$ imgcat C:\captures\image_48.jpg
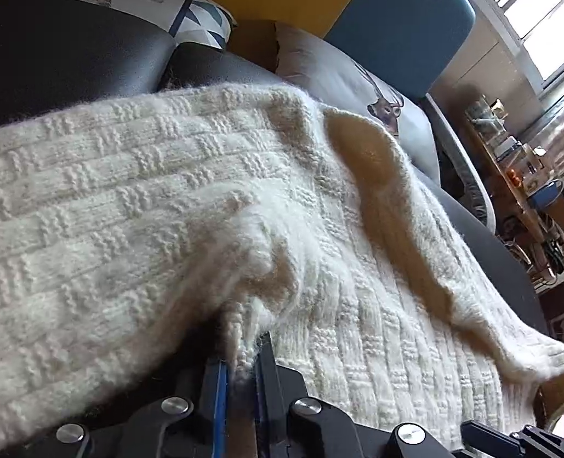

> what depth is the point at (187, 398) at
about 77 mm
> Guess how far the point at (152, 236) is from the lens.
about 120 mm
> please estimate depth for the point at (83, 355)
about 84 mm
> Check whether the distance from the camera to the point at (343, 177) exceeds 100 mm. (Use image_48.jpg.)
yes
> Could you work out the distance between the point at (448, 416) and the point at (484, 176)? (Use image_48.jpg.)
about 1297 mm
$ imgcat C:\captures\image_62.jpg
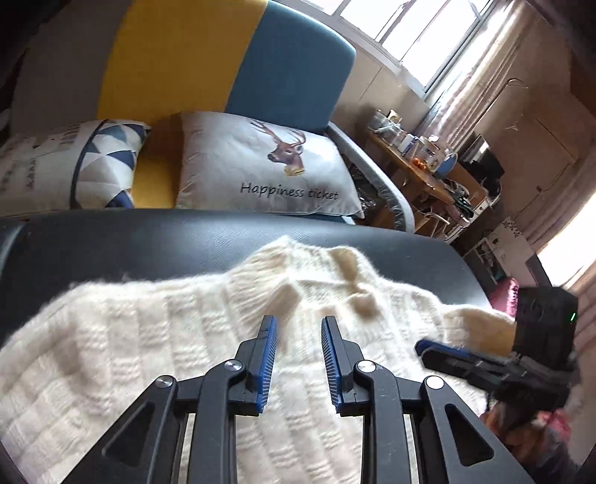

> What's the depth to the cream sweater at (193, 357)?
about 114 mm
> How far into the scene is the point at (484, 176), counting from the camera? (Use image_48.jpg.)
about 1198 mm
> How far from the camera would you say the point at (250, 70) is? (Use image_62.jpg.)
about 472 mm
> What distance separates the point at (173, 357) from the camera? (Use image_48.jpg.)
about 105 mm
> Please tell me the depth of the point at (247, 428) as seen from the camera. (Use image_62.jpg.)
about 102 mm
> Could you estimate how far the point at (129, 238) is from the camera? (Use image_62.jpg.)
about 151 mm
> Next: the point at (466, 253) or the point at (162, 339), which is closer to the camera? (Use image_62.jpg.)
the point at (162, 339)
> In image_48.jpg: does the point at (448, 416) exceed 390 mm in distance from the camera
no
